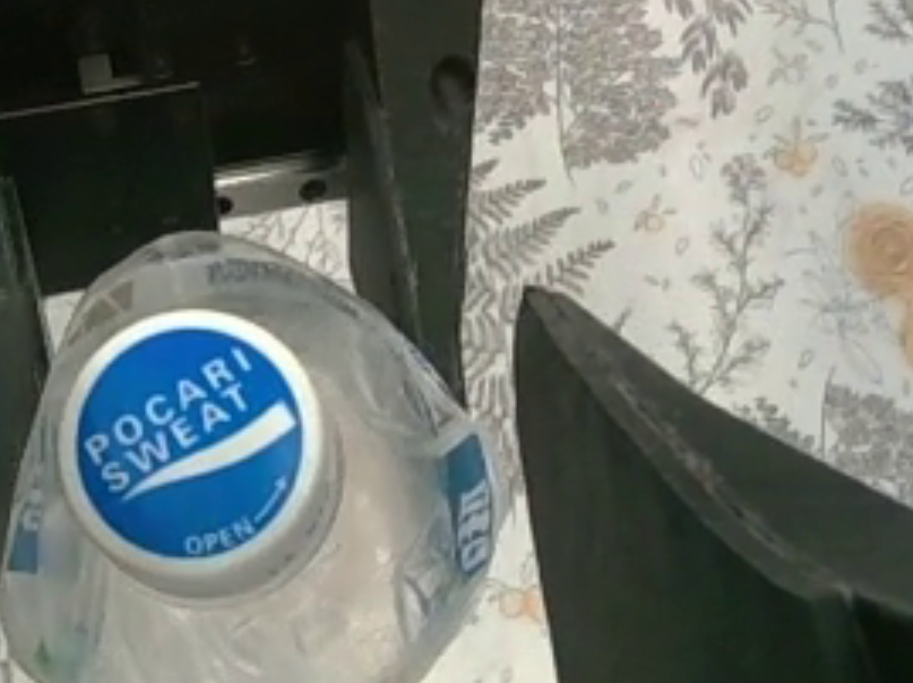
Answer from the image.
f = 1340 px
Which side of the cap at (x=195, y=450) do I nudge, right or left, so it ends up farther from the middle of the image?
Answer: right
Scanning this image left to right, as in English, would you reach the Pocari Sweat bottle at (x=256, y=528) before or after the centre?
Answer: before
With x increasing rightward, is the step dx from the Pocari Sweat bottle at (x=256, y=528) to the image centre positive?
Answer: yes
